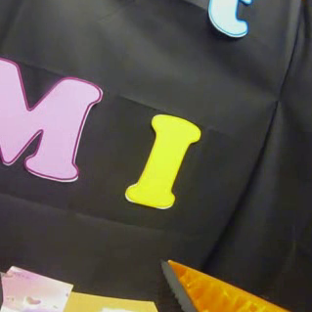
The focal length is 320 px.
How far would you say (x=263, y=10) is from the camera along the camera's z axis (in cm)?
98.8

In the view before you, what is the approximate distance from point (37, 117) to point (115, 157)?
9.69 inches

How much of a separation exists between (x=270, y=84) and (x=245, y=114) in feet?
0.568

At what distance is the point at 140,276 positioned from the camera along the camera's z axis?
3.152 feet

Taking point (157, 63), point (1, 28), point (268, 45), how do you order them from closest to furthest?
point (1, 28), point (157, 63), point (268, 45)

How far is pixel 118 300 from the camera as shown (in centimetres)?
79.9

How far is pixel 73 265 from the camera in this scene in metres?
0.878

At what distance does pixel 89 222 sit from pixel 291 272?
659 mm

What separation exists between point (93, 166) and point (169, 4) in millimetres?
597

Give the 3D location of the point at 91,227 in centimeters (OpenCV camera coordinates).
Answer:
(-17.6, 23.5, 87.9)

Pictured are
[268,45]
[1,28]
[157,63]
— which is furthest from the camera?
[268,45]

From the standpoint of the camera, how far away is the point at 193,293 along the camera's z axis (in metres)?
0.121

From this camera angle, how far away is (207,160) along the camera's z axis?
0.977 meters

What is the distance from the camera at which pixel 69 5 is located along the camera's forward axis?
0.769 meters

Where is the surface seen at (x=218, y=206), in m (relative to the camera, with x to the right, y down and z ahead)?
(0.208, 0.188, 1.023)

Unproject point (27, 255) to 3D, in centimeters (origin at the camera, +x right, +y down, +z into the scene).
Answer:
(-35.2, 33.6, 82.9)

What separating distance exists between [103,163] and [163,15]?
0.522 m

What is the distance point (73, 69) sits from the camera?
80.2 centimetres

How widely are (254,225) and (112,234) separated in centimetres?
48.2

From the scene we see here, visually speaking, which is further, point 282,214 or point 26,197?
point 282,214

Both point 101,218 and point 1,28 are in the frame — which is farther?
point 101,218

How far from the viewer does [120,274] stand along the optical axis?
3.067 ft

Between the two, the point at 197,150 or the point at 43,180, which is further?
the point at 197,150
